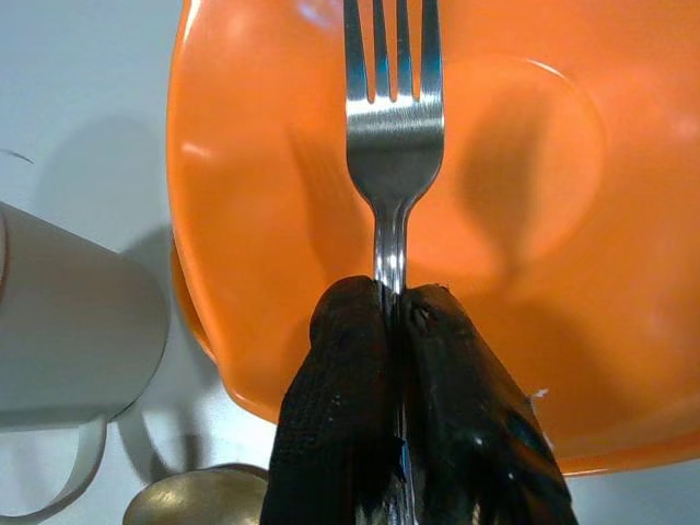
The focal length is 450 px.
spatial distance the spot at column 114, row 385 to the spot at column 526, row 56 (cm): 21.0
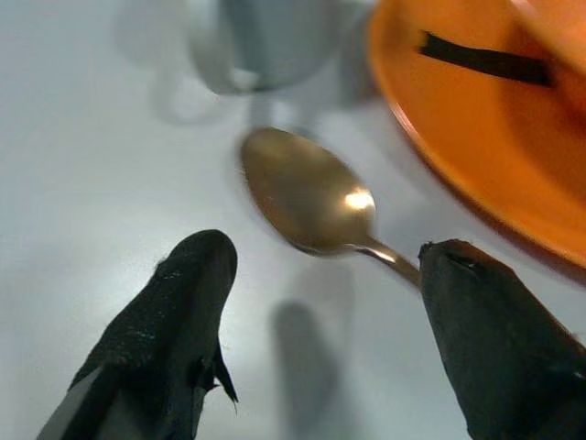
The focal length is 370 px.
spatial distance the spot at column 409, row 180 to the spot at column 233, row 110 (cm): 8.6
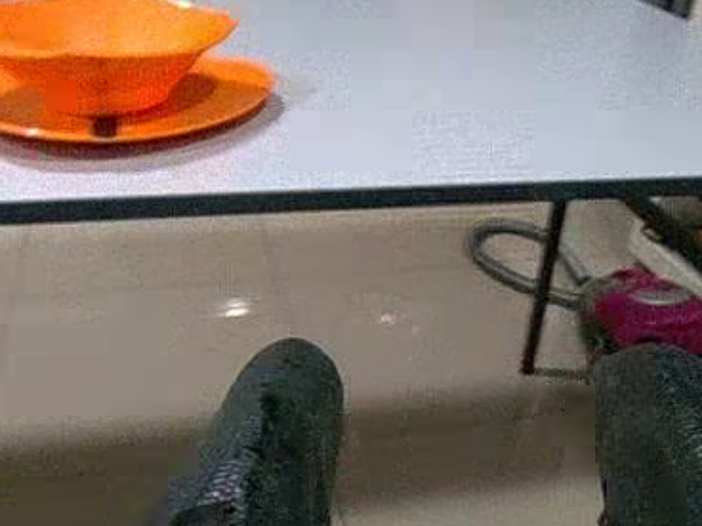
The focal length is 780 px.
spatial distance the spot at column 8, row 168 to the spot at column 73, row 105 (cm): 7.5
